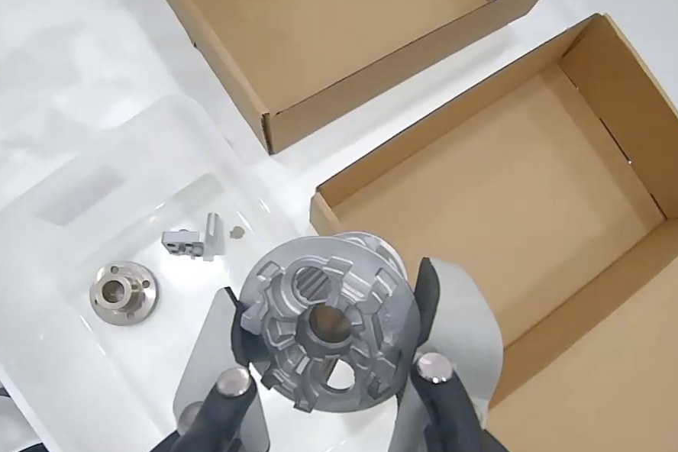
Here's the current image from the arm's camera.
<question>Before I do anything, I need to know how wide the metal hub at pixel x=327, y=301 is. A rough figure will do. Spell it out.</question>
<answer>Five centimetres.</answer>
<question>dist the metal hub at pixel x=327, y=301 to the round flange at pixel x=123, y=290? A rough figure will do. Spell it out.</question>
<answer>Twenty-seven centimetres.</answer>
